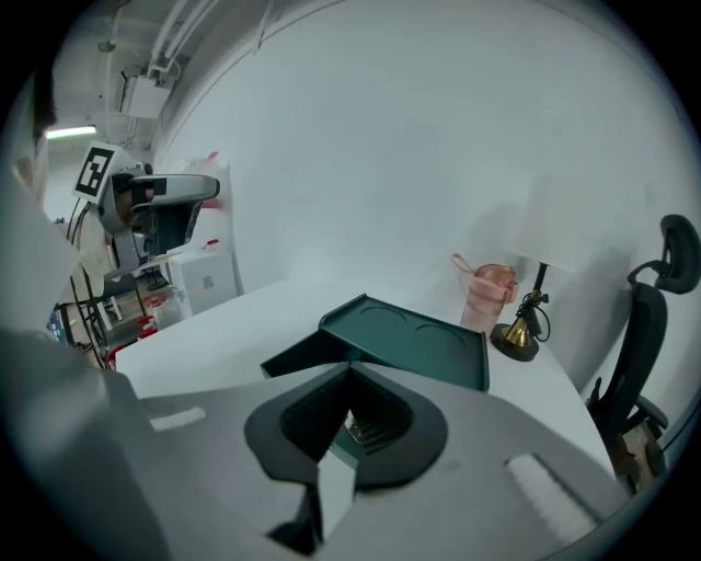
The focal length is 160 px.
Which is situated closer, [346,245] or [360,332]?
[360,332]

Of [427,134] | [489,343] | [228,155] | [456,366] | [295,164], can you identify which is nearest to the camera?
[456,366]

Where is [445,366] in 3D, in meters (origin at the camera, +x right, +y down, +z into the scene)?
(0.125, 0.114, 0.187)

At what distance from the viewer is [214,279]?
726 mm

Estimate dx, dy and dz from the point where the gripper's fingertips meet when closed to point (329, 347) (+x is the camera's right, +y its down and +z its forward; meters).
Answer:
(-0.032, 0.070, 0.179)

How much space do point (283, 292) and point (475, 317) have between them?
547 mm

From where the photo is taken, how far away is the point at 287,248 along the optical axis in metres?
0.637

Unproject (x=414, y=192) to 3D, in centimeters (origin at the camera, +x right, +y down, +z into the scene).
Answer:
(17.3, -23.7, 40.2)

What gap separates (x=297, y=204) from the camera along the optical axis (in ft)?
1.844

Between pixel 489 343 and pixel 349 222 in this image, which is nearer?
pixel 489 343

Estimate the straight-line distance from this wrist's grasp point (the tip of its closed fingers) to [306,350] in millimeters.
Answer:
161

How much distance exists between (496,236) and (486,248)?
42 millimetres

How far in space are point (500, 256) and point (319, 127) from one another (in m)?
0.691

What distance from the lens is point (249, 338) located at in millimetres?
314

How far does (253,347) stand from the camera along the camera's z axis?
28.9cm

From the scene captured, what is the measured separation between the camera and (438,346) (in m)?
0.222

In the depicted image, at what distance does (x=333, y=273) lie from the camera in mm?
578

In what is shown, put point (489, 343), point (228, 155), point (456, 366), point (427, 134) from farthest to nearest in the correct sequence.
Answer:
point (228, 155)
point (427, 134)
point (489, 343)
point (456, 366)

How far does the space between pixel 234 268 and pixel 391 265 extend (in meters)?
0.876

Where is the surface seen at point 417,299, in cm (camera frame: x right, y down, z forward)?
(20.3, 6.0, 47.9)

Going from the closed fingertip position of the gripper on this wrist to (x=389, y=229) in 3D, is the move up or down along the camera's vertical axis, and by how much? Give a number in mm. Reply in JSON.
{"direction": "up", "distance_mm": 198}

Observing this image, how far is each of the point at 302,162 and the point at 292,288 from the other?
17.91 inches

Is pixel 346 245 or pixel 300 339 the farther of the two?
pixel 346 245

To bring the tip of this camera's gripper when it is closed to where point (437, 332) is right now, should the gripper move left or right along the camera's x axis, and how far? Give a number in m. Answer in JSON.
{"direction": "right", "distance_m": 0.153}

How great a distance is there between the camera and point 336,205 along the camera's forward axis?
1.649 feet

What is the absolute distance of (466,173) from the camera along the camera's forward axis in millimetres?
333

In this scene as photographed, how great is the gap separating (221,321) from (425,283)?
0.560m
